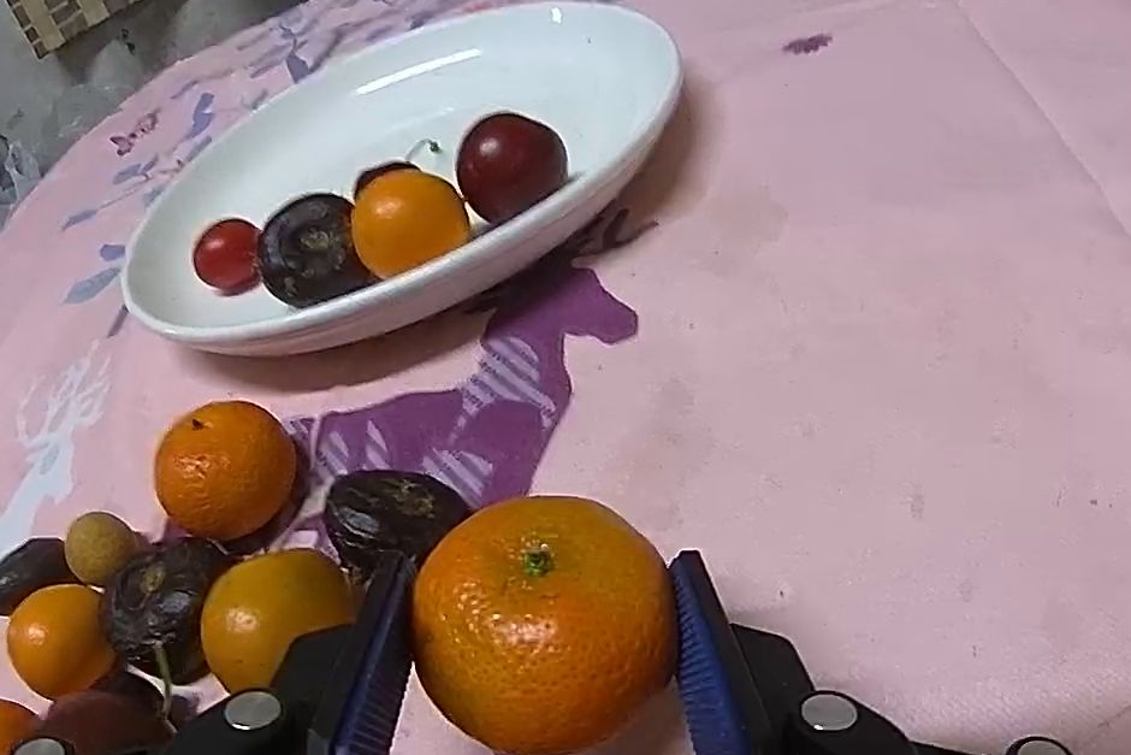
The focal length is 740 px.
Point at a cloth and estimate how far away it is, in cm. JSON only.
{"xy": [1043, 371], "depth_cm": 15.1}
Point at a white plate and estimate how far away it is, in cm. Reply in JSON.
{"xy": [596, 72], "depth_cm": 31.8}
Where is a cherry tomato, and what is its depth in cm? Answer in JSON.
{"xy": [228, 246], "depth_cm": 27.8}
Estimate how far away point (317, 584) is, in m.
0.16
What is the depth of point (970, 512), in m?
0.14
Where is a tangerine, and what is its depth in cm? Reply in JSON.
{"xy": [542, 605], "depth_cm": 10.2}
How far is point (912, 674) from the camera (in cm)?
12.1
